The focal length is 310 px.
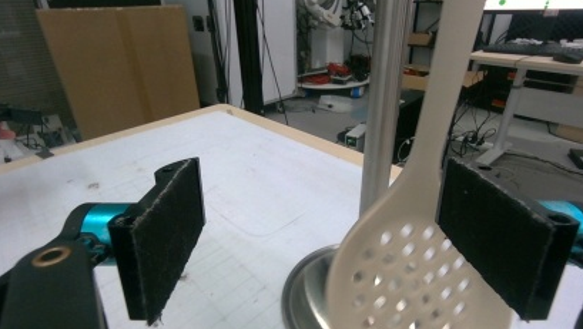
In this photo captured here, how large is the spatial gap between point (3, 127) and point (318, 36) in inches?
111.64

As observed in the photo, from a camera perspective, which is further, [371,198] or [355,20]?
[355,20]

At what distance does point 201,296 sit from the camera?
0.295 metres

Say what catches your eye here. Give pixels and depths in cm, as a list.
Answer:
- hanging cream slotted spoon [405, 278]: 16.5 cm

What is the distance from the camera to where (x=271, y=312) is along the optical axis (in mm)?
278

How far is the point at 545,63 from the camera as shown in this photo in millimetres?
1128

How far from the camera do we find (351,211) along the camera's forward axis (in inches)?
15.82

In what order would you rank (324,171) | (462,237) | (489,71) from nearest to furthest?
1. (462,237)
2. (324,171)
3. (489,71)

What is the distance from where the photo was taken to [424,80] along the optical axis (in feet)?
7.493

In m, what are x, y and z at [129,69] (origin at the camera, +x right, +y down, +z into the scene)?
(-0.961, -0.565, 1.803)

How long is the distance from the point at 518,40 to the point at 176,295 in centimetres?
170.9

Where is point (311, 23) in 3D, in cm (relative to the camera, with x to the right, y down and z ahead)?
(18.3, -130.0, 284.2)

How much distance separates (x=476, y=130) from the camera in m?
2.061

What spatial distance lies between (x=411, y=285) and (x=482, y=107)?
2.710 metres

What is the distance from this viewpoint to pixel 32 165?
1.816ft

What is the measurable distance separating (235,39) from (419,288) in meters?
1.616

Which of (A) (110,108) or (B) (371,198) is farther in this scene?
(A) (110,108)

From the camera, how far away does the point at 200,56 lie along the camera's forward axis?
2294 mm
